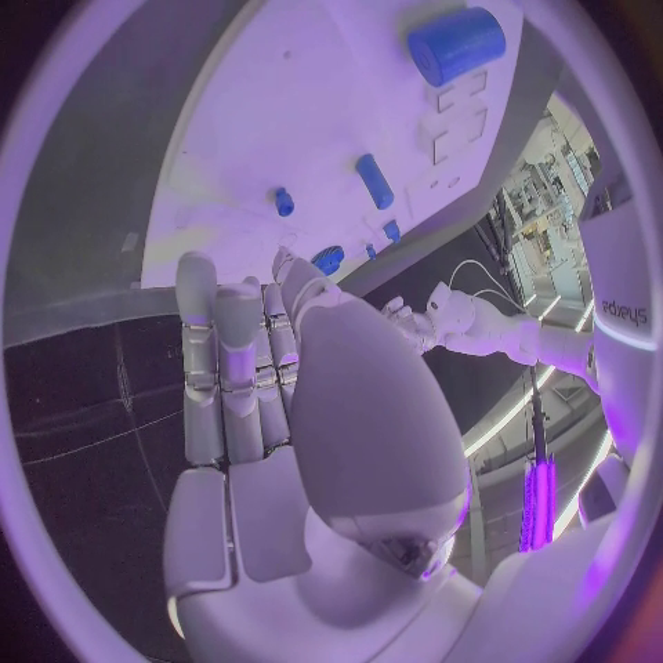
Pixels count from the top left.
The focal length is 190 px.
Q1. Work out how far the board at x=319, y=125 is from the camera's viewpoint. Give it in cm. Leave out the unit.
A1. 9.9

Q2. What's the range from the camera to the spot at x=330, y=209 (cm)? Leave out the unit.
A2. 19.4

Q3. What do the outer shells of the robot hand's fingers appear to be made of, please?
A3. Smooth, hard plastic

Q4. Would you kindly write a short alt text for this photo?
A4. Robot hand beside a pale board with blue pieces

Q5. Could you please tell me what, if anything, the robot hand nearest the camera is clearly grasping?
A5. Nothing clearly visible

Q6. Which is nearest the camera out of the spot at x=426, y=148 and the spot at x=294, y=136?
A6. spot at x=294, y=136

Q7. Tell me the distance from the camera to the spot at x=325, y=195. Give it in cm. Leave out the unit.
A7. 16.9

